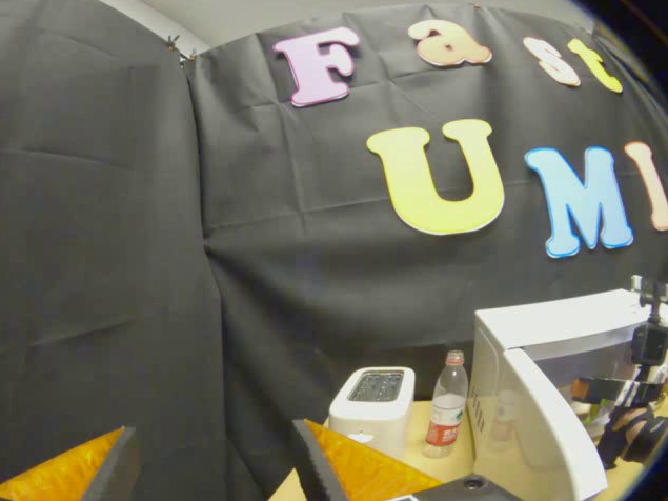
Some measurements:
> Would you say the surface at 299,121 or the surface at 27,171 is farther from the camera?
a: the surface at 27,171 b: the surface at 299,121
b
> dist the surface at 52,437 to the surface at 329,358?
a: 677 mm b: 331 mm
a
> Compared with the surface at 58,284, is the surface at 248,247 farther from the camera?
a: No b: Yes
b
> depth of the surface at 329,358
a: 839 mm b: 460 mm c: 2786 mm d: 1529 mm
a
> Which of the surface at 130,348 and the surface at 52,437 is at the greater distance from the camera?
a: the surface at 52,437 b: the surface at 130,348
b
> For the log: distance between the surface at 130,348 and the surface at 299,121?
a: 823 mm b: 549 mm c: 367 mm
a
